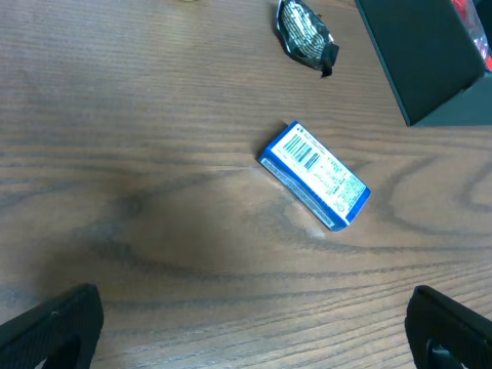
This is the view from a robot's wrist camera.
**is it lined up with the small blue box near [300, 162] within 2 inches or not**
Yes

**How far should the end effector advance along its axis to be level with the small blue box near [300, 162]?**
The small blue box near [300, 162] is 5.5 inches ahead.

